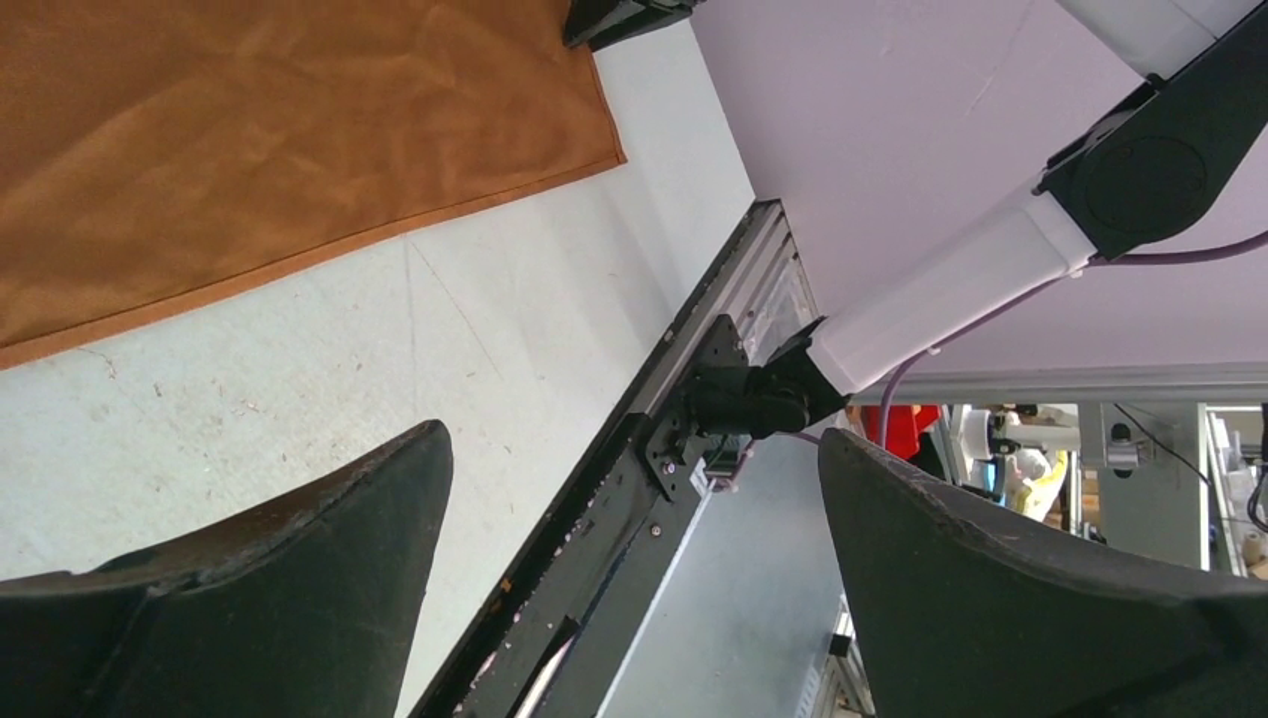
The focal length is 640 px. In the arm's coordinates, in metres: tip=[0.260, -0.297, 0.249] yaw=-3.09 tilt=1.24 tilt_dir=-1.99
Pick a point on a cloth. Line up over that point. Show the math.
Cloth: at (239, 135)
Spot straight below the gripper: (221, 441)
Gap right in the image ≈ -0.004 m
Gap up in the image ≈ 0.146 m
Image right, in the arm's axes = (cos(yaw), sin(yaw)) = (cos(-3.09), sin(-3.09)) = (-0.999, -0.052)
Image up, in the arm's axes = (-sin(yaw), cos(yaw)) = (0.052, -0.999)
Move = gap right × image right + gap up × image up = -0.004 × (-0.999, -0.052) + 0.146 × (0.052, -0.999) = (0.012, -0.146) m
New position = tip + move = (0.260, -0.297) + (0.012, -0.146) = (0.272, -0.443) m
Distance to move = √(0.012² + (-0.146)²) = 0.146 m
Lined up before the move (within 0.02 m)? 0.146 ≥ 0.02, so no
